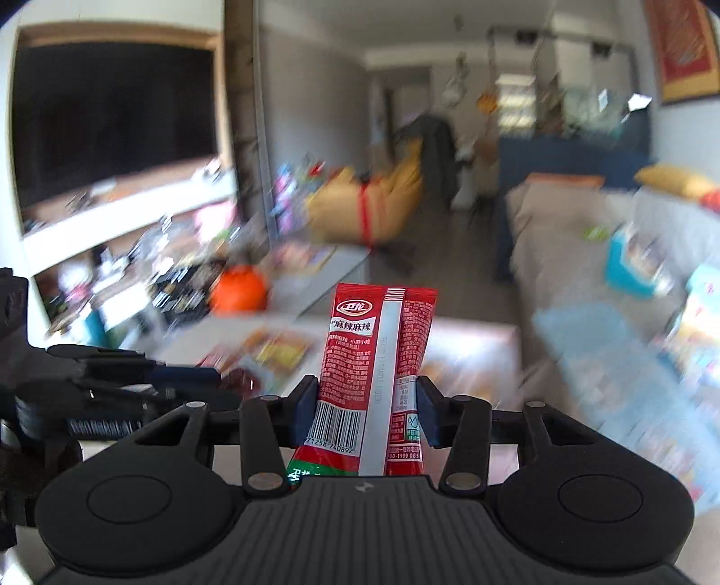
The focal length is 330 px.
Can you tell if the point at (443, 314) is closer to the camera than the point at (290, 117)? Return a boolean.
True

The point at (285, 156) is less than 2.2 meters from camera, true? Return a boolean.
False

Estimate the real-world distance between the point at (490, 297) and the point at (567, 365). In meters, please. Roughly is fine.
1.3 meters

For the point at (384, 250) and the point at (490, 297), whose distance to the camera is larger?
The point at (384, 250)

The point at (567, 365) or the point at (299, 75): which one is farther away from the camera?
The point at (299, 75)

